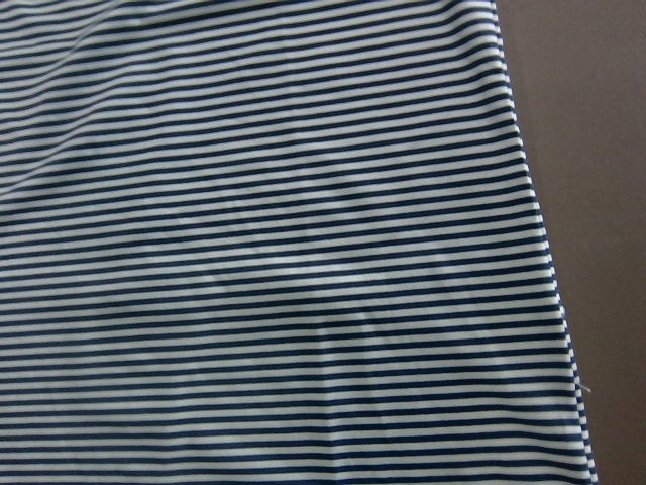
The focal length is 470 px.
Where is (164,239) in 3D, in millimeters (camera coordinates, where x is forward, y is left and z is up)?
(266, 91, 1)

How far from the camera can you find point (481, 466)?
0.748 ft

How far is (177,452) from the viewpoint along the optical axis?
0.833 feet

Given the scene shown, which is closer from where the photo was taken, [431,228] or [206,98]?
[431,228]

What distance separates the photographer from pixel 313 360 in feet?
0.80

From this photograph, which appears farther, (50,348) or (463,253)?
(50,348)

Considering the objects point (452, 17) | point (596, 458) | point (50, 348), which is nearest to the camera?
point (596, 458)

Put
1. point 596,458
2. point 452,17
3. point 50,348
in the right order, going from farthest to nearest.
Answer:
point 50,348 > point 452,17 > point 596,458

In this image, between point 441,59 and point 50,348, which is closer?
point 441,59

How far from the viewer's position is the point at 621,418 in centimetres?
21.2

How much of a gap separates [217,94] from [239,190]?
0.06 metres

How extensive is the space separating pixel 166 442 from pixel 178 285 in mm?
86

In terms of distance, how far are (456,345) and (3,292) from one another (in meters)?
0.26

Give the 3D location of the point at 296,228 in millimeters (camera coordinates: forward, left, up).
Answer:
(254, 15, 7)

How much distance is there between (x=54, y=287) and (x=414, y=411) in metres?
0.21

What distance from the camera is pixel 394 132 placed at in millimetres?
247

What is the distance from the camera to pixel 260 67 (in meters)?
0.27

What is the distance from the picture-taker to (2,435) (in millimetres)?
270

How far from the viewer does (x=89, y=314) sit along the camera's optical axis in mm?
268

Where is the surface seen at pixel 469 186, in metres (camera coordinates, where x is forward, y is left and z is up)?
(0.236, -0.074, 0.028)

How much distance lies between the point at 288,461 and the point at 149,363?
0.09 metres

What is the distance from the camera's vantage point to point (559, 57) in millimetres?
227

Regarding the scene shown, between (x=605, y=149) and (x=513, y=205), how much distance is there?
0.05 meters
